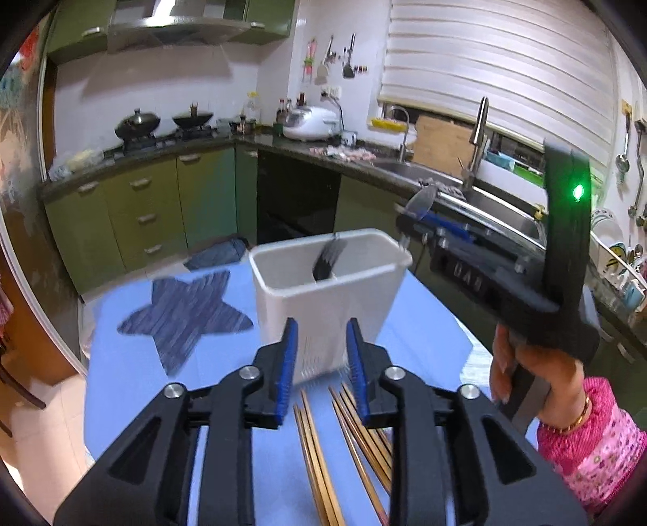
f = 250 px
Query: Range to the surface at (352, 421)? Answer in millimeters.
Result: Looks like 237 millimeters.
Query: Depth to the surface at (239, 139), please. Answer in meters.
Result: That's 1.363 meters.
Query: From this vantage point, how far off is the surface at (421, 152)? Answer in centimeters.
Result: Close to 112.0 centimeters.
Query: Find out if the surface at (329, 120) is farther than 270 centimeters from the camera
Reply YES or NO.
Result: NO
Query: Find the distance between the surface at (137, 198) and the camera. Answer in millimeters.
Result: About 1099 millimeters.
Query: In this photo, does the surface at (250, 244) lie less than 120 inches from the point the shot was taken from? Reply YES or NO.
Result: YES
